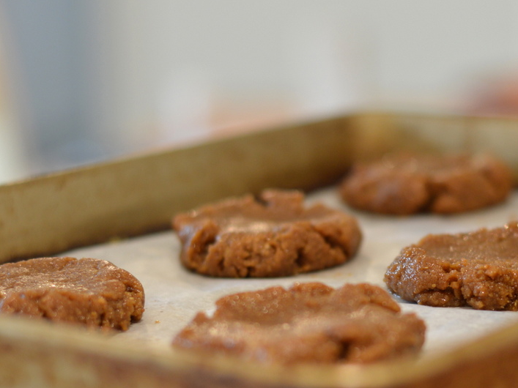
The depth of the raw cookie at (307, 325) is 42.5 centimetres.
The camera is separated from the surface at (464, 319) by 47.8 centimetres.
In terms of distance to the camera, between the surface at (62, 339) and the surface at (51, 228) the larger belongs to the surface at (51, 228).
In this image, the depth of the surface at (257, 252) is roughly 53.5 centimetres.
The distance from the surface at (464, 319) to the raw cookie at (307, 325) is 7.0 centimetres.
The distance of the surface at (257, 252) from the surface at (62, 339) is about 17.5 centimetres.
